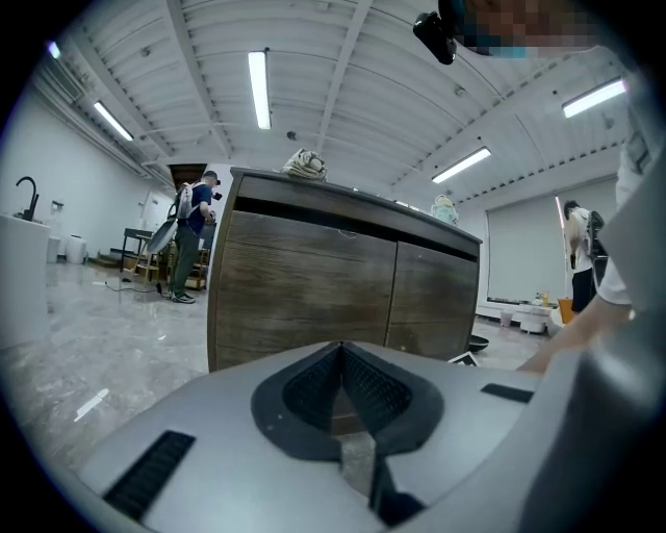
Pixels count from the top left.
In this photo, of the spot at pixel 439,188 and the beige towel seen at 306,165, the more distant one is the spot at pixel 439,188.
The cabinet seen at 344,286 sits 0.32 metres from the camera.
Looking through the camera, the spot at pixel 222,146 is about 2.16 metres away.
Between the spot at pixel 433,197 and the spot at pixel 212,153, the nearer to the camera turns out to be the spot at pixel 212,153.
